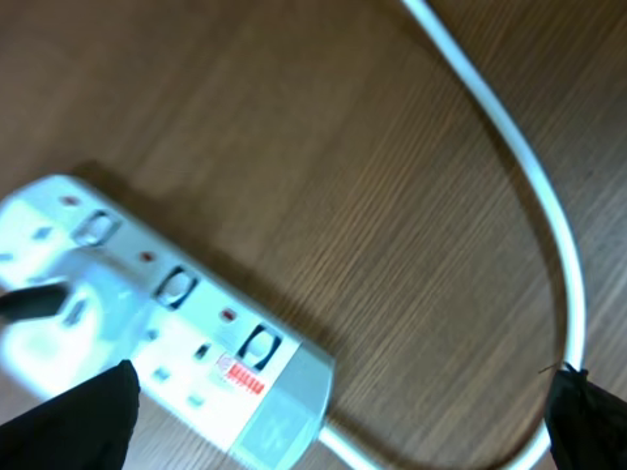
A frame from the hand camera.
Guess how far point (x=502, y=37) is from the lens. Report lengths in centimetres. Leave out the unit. 22.6
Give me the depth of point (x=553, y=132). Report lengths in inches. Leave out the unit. 8.7
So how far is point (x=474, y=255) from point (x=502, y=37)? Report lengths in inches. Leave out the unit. 4.8
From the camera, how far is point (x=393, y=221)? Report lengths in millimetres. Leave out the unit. 233
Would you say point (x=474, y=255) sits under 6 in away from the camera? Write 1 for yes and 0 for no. 0
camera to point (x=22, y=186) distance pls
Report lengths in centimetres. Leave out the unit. 26.6
